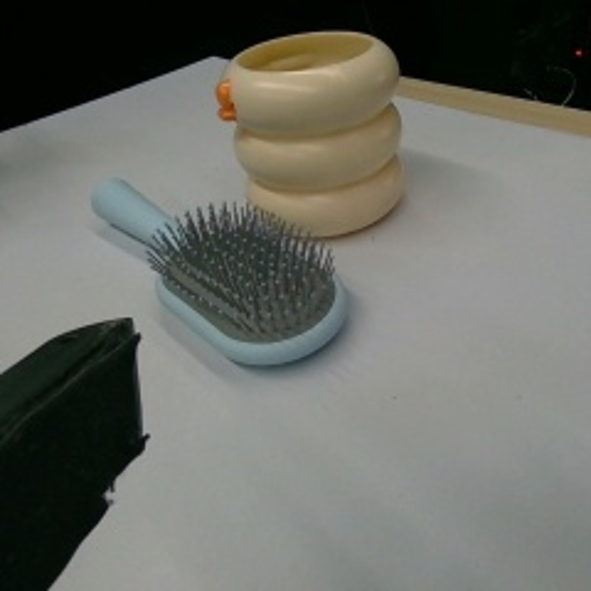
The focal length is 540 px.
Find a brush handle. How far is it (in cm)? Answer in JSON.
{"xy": [124, 208], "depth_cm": 34.2}
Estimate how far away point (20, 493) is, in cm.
6.1
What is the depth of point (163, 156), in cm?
46.1
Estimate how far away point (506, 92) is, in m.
1.47
